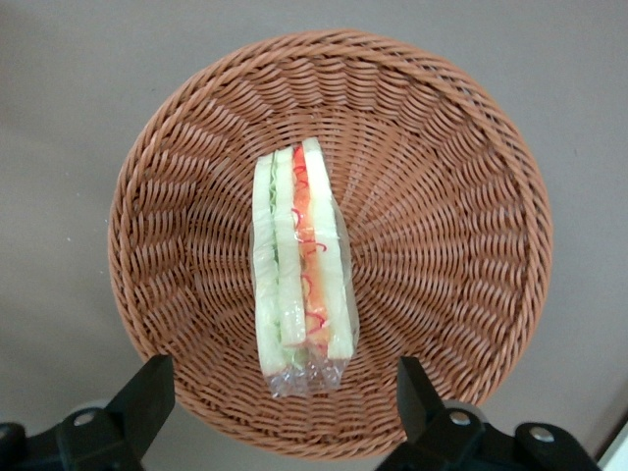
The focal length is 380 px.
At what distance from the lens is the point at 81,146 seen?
0.294 metres

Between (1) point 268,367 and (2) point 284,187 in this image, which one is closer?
(1) point 268,367

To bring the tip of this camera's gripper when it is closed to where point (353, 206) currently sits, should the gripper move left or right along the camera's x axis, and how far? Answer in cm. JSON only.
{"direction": "right", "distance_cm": 3.9}

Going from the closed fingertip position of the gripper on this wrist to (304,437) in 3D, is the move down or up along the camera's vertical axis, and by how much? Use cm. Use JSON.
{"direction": "down", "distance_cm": 9.5}

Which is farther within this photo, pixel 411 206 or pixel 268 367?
pixel 411 206

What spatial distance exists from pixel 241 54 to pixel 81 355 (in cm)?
28.6

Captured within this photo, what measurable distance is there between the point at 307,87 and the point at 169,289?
17.8 centimetres

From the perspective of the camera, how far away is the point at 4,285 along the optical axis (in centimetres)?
31.9

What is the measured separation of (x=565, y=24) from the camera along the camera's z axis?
26.8 cm

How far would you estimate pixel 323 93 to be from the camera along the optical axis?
0.260m

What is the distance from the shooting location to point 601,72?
0.898ft

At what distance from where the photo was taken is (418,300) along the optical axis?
0.965ft

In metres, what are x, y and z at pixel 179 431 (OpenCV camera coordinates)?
(-0.125, 0.173, 0.343)

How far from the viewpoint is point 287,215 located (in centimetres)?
22.3

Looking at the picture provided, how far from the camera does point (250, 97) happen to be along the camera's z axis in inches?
9.84

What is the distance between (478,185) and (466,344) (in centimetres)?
11.7

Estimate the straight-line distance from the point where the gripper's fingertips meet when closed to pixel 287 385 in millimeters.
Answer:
25

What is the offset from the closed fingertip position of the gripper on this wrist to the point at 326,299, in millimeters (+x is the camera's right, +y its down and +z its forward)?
(17, -22, 30)

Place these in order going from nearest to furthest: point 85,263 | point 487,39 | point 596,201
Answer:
1. point 487,39
2. point 596,201
3. point 85,263

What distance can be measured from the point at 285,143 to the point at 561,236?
0.228 metres

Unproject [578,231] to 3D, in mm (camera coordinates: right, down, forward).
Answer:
(206, -8, 298)

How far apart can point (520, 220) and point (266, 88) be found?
0.185 meters

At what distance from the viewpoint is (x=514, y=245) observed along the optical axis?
0.252 meters

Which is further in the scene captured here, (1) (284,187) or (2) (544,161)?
(2) (544,161)

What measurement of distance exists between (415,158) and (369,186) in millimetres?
39

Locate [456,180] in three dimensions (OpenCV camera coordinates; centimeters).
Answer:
(10.2, -4.4, 27.8)

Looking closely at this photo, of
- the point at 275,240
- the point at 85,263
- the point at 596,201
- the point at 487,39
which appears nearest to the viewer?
the point at 275,240
